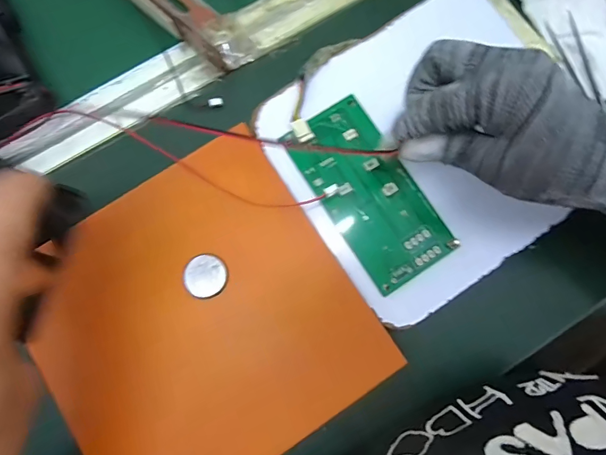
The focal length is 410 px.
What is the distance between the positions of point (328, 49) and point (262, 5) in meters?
0.08

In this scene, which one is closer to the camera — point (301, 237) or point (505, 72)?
point (505, 72)

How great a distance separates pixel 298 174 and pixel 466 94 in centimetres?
12.5

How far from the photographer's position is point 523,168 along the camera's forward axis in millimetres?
209

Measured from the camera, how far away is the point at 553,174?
0.667 feet

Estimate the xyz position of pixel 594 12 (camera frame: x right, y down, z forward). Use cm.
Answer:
(22.4, -16.5, 30.9)

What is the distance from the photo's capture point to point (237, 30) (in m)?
0.32

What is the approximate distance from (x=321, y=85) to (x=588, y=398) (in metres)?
0.25

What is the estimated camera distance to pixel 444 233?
0.28 meters

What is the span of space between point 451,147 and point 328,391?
0.558 feet

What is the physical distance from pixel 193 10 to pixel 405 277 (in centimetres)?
27.5

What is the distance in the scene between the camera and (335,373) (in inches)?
10.52

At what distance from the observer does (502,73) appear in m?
0.20

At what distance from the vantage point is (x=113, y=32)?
0.38 meters

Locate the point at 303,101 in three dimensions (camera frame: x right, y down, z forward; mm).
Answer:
(0, -92, 295)

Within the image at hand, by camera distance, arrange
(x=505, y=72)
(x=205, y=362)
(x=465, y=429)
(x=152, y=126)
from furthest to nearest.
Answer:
(x=152, y=126) > (x=205, y=362) > (x=465, y=429) > (x=505, y=72)

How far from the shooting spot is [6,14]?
30.6 centimetres

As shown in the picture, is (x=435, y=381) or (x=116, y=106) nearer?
(x=435, y=381)

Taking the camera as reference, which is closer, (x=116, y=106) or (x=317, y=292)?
(x=317, y=292)

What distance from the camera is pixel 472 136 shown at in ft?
0.73

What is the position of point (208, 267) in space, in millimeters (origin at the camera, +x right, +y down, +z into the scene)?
(-64, 27, 274)

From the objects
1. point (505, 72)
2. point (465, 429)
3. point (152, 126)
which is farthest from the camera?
point (152, 126)

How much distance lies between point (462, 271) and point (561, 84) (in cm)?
13.4
